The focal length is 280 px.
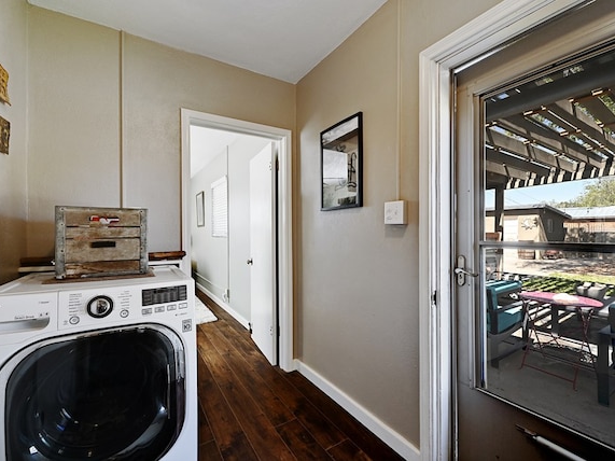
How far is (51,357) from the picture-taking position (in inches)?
39.5

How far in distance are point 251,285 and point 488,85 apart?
8.51 ft

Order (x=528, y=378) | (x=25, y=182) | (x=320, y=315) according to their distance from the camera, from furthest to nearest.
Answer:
(x=320, y=315), (x=25, y=182), (x=528, y=378)

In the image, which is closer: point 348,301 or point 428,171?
point 428,171

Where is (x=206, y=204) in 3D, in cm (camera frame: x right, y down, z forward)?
(-187, -49, 523)

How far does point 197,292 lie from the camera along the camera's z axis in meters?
5.52

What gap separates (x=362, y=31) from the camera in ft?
5.80

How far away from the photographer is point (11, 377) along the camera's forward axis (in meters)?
0.93

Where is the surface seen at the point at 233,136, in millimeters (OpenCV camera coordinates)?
(-973, -1232, 3705)

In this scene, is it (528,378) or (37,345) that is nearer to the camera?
(37,345)

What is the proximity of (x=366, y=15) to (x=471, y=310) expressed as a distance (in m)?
1.75

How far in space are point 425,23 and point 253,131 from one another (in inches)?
53.3

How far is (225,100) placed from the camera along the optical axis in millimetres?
2168

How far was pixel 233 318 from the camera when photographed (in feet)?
12.7

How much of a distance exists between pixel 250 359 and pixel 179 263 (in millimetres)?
1293

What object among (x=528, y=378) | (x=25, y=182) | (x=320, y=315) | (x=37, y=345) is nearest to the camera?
(x=37, y=345)

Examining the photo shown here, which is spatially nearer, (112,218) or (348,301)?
(112,218)

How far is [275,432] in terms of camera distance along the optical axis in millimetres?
1706

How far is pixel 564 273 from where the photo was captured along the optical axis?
1058 mm

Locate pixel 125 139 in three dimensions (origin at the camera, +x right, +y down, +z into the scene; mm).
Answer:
(-1169, -584, 1815)

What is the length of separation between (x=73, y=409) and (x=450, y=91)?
2.10 meters

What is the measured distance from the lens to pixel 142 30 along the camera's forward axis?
1.81 meters

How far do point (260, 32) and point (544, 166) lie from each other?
176 centimetres
